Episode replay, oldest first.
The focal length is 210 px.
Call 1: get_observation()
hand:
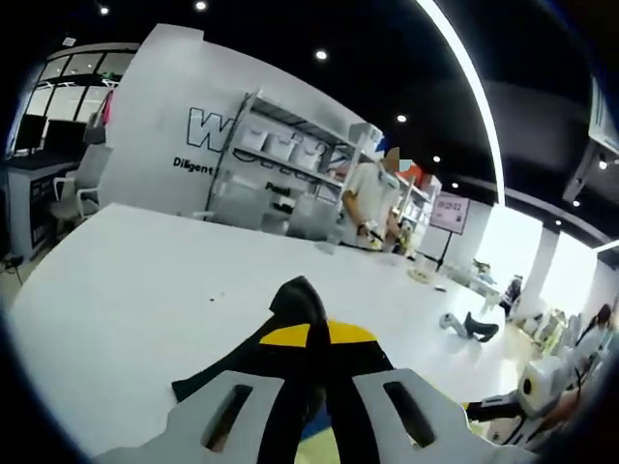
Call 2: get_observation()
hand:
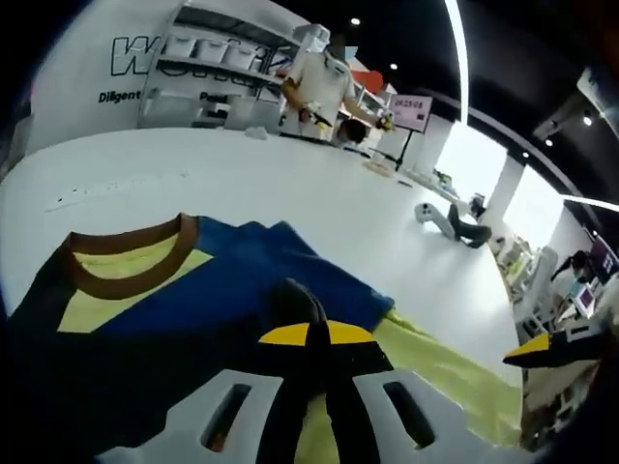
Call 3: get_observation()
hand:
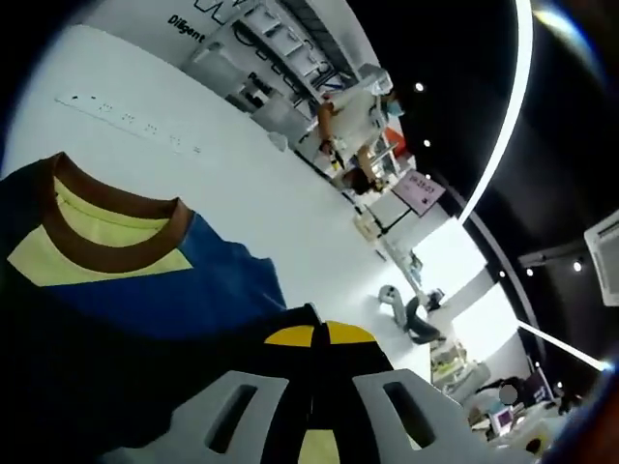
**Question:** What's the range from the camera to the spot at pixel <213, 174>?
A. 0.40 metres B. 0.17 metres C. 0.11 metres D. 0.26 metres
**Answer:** D

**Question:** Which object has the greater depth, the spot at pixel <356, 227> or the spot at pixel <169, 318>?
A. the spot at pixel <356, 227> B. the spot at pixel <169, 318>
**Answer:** A

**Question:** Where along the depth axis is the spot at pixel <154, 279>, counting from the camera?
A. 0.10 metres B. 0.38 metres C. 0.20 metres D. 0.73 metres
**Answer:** A

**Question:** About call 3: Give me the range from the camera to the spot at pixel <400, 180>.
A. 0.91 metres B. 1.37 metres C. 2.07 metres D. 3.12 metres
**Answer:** C

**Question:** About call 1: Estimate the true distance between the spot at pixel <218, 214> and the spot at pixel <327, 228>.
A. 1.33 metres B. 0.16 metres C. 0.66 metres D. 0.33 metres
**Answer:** A

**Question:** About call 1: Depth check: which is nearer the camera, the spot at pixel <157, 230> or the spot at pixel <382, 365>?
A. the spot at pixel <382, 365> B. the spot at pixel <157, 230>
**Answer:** A

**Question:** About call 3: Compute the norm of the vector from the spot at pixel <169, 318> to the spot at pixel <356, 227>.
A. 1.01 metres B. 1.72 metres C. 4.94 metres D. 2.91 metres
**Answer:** A

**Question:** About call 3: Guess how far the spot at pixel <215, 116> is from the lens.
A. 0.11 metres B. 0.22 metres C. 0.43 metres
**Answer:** C

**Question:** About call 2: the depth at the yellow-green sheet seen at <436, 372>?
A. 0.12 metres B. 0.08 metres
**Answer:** A

